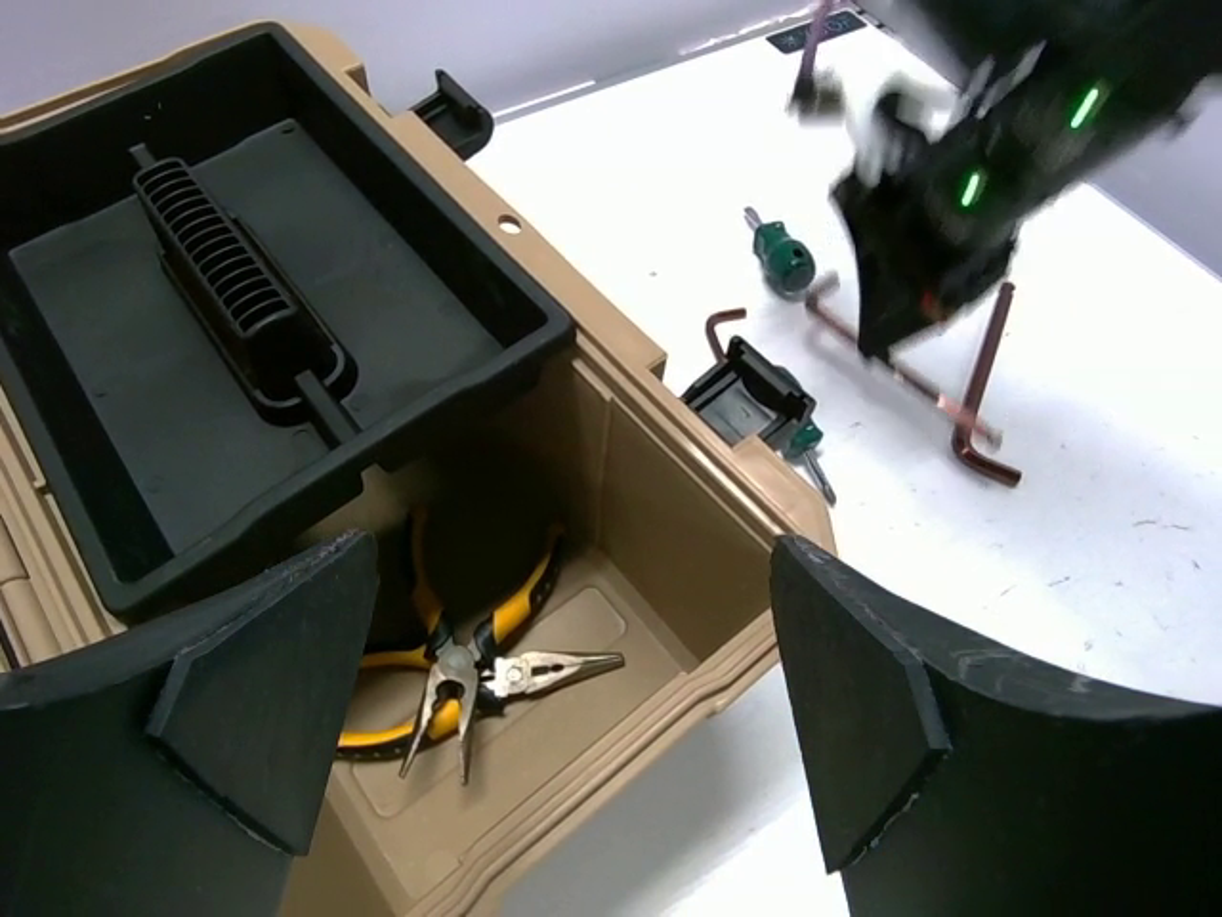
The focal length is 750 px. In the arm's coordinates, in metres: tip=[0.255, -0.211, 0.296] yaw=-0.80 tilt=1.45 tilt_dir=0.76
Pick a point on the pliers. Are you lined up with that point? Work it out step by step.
Pliers: at (472, 679)
Going straight down, the gripper lands at: (554, 791)
Gap right in the picture ≈ -0.044 m
Gap up in the picture ≈ 0.050 m
Picture right, in the arm's axes = (cos(yaw), sin(yaw)) = (cos(-0.80), sin(-0.80)) = (0.697, -0.717)
Picture up, in the arm's axes = (-sin(yaw), cos(yaw)) = (0.717, 0.697)
Move = gap right * picture right + gap up * picture up = -0.044 * (0.697, -0.717) + 0.050 * (0.717, 0.697) = (0.005, 0.066) m
Goal = tip + move = (0.255, -0.211) + (0.005, 0.066) = (0.260, -0.145) m
Length of the move = sqrt(0.005^2 + 0.066^2) = 0.066 m
Lined up (within 0.02 m)? 0.066 >= 0.02, so no
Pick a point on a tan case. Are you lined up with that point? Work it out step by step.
Tan case: at (676, 514)
Going straight down, the gripper lands at: (554, 791)
Gap right in the picture ≈ 0.050 m
Gap up in the picture ≈ 0.093 m
Picture right, in the arm's axes = (cos(yaw), sin(yaw)) = (cos(-0.80), sin(-0.80)) = (0.697, -0.717)
Picture up, in the arm's axes = (-sin(yaw), cos(yaw)) = (0.717, 0.697)
Move = gap right * picture right + gap up * picture up = 0.050 * (0.697, -0.717) + 0.093 * (0.717, 0.697) = (0.102, 0.029) m
Goal = tip + move = (0.255, -0.211) + (0.102, 0.029) = (0.357, -0.182) m
Length of the move = sqrt(0.102^2 + 0.029^2) = 0.106 m
Lined up (within 0.02 m)? 0.106 >= 0.02, so no
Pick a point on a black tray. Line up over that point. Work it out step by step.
Black tray: at (197, 421)
Going straight down, the gripper lands at: (554, 791)
Gap right in the picture ≈ -0.170 m
Gap up in the picture ≈ 0.135 m
Picture right, in the arm's axes = (cos(yaw), sin(yaw)) = (cos(-0.80), sin(-0.80)) = (0.697, -0.717)
Picture up, in the arm's axes = (-sin(yaw), cos(yaw)) = (0.717, 0.697)
Move = gap right * picture right + gap up * picture up = -0.170 * (0.697, -0.717) + 0.135 * (0.717, 0.697) = (-0.022, 0.216) m
Goal = tip + move = (0.255, -0.211) + (-0.022, 0.216) = (0.233, 0.005) m
Length of the move = sqrt((-0.022)^2 + 0.216^2) = 0.217 m
Lined up before the move (within 0.02 m)? 0.217 >= 0.02, so no
